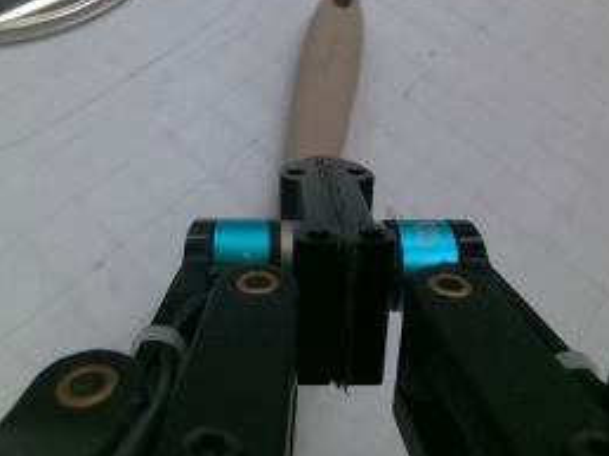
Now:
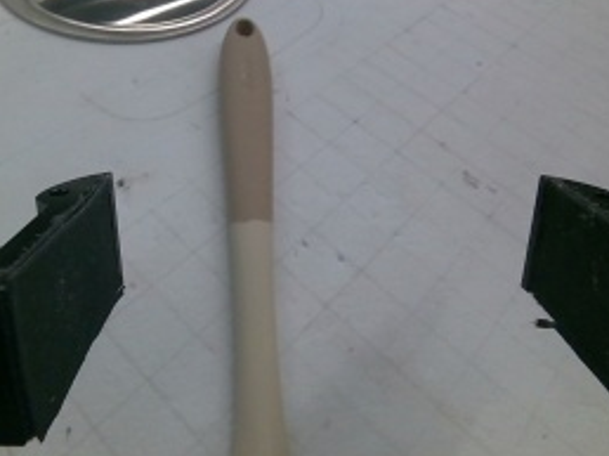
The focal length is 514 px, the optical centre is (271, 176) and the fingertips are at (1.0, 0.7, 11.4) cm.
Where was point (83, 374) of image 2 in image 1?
out of view
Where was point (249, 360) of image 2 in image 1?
out of view
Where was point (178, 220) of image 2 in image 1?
out of view
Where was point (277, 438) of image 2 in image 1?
out of view
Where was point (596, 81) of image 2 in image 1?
[585, 71]
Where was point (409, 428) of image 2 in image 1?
out of view
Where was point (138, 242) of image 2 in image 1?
out of view
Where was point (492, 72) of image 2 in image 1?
[447, 64]
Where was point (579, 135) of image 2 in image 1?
[553, 150]
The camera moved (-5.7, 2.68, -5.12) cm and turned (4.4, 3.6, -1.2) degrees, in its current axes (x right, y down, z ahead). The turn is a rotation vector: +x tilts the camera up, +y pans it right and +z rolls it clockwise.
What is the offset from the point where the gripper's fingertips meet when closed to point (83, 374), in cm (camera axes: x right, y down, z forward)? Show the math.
Match in image 1: out of view, so can't triangulate
Depth by eye ≈ 15.7 cm
Right of the camera = (x − centre x) × depth / focal length = (83 − 271) × 15.7 / 514 = -5.7 cm
Down from the camera = (y − centre y) × depth / focal length = (374 − 176) × 15.7 / 514 = 6.0 cm
From the fingertips = (right, down, depth) − fingertips = (-5.7, 6.0, 15.7) − (1.0, 0.7, 11.4) = (-6.7, 5.3, 4.3) cm
Between the fingers? no
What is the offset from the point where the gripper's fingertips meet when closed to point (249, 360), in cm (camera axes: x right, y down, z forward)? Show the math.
Match in image 1: out of view, so can't triangulate
Depth by eye ≈ 16.5 cm
Right of the camera = (x − centre x) × depth / focal length = (249 − 271) × 16.5 / 514 = -0.7 cm
Down from the camera = (y − centre y) × depth / focal length = (360 − 176) × 16.5 / 514 = 5.9 cm
From the fingertips = (right, down, depth) − fingertips = (-0.7, 5.9, 16.5) − (1.0, 0.7, 11.4) = (-1.7, 5.2, 5.1) cm
Between the fingers? no
